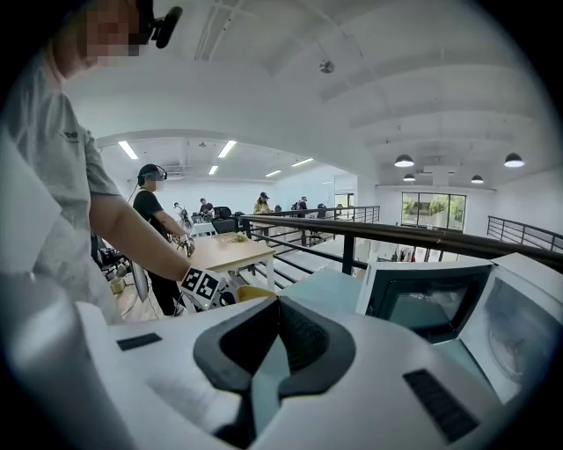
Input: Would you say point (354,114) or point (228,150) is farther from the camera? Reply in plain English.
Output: Looks like point (228,150).
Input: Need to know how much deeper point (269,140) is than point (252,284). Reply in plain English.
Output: My estimate is 0.36 m.
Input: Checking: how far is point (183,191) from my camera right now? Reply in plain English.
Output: It's roughly 4.47 m from the lens.
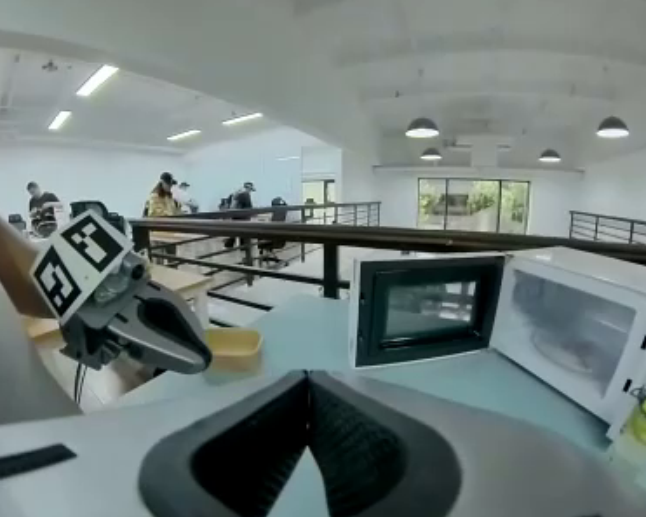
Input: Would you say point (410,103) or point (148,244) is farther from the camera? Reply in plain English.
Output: Looks like point (410,103).
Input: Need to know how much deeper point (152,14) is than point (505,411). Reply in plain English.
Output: My estimate is 0.95 m.
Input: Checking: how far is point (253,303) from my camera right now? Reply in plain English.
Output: It's roughly 1.28 m from the lens.
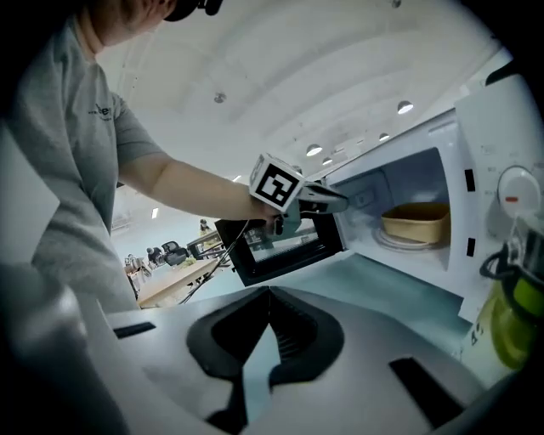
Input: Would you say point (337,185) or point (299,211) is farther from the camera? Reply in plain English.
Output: Looks like point (337,185).
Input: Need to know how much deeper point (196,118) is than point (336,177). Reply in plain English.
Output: My estimate is 1.88 m.
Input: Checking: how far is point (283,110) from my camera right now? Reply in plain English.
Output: It's roughly 2.86 m from the lens.
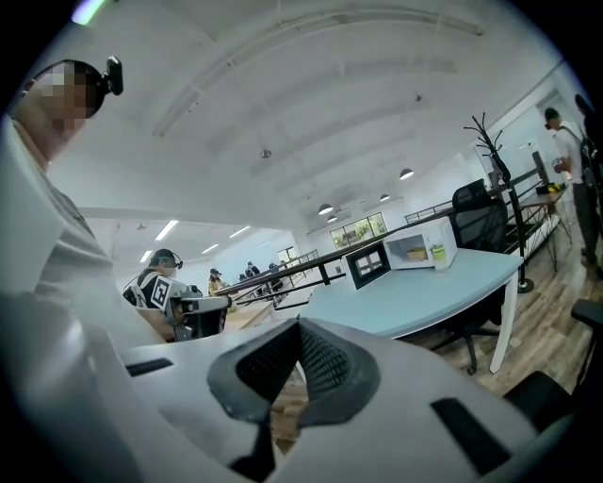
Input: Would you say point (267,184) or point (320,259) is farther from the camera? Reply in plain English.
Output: Looks like point (267,184).
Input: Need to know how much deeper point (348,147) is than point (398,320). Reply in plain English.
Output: My estimate is 3.10 m.
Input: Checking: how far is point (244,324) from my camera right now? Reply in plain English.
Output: It's roughly 0.99 m from the lens.
